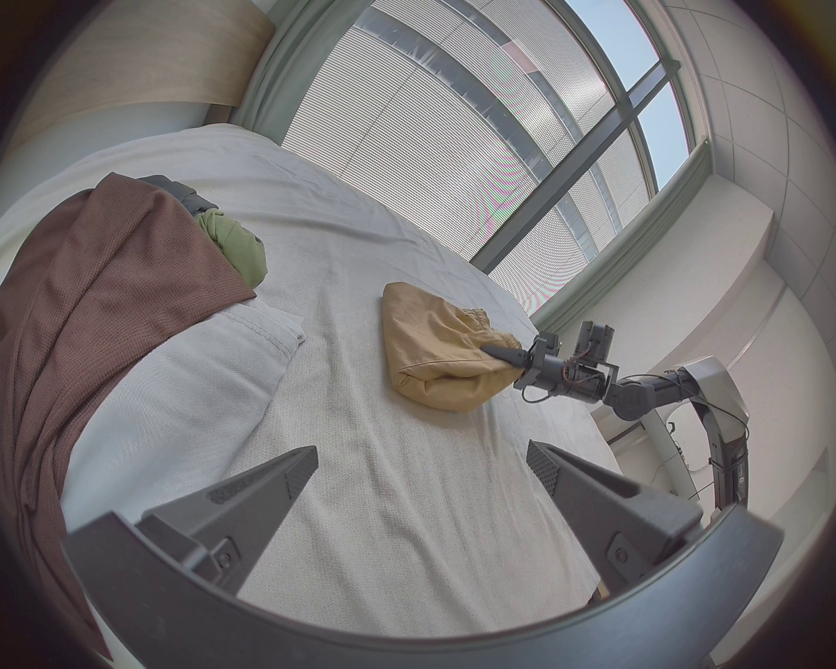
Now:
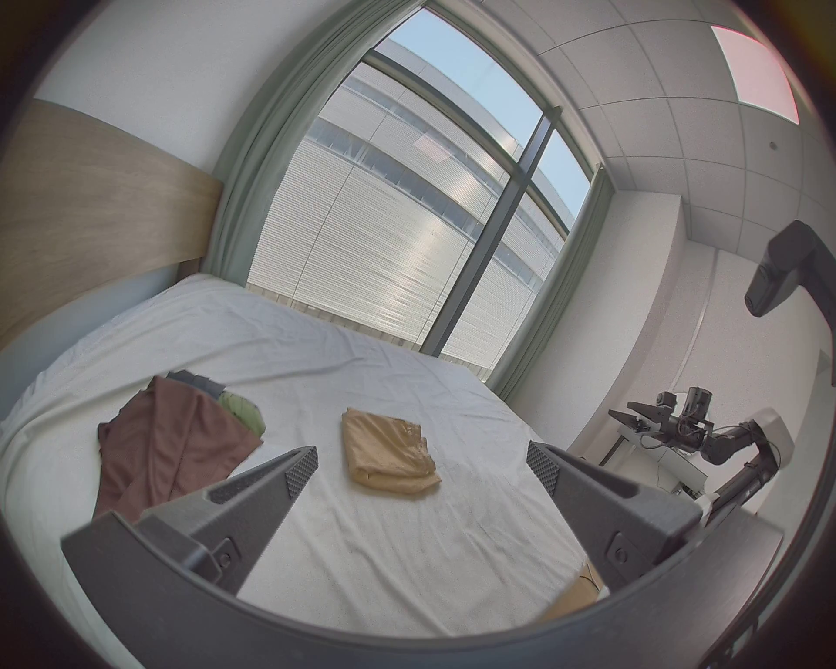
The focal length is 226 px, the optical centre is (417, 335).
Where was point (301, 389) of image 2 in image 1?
[335, 247]
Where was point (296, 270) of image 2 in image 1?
[347, 134]
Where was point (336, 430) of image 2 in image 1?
[376, 312]
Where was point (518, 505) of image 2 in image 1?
hidden
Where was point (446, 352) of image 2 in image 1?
[498, 272]
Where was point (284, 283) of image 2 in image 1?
[329, 148]
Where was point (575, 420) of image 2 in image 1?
hidden
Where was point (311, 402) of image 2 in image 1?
[348, 266]
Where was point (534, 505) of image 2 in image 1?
hidden
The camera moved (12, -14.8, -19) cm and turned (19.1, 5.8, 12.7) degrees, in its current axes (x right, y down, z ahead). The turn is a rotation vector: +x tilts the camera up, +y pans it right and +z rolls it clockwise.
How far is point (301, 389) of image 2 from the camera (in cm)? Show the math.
In image 1: (335, 247)
Lens distortion: too large to triangulate
Estimated depth ≈ 61.4 cm
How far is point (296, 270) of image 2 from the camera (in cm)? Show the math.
In image 1: (347, 134)
Lens distortion: too large to triangulate
Estimated depth ≈ 119.1 cm
